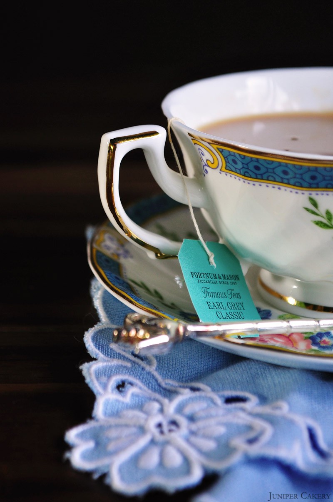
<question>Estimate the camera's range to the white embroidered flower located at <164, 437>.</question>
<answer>0.208 m</answer>
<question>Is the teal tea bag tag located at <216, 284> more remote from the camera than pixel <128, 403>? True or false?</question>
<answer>true</answer>
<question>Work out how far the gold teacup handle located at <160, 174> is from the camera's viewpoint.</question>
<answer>0.256 m</answer>
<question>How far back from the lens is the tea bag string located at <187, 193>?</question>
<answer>0.258 m</answer>
